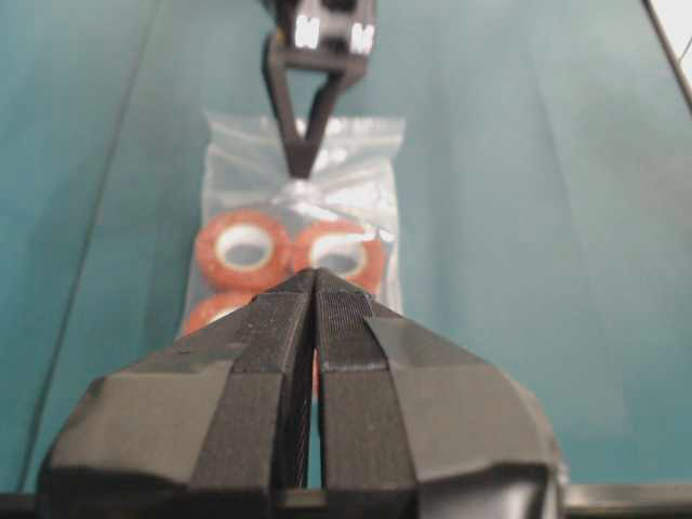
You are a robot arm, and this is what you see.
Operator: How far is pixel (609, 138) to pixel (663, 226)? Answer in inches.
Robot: 3.6in.
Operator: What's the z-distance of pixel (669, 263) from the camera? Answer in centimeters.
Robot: 45.2cm.
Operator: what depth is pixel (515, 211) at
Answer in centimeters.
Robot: 47.3cm.
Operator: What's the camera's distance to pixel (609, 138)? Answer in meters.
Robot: 0.531m.
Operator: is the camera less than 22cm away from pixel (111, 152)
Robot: Nope.
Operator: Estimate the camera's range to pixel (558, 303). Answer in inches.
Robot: 16.7in.
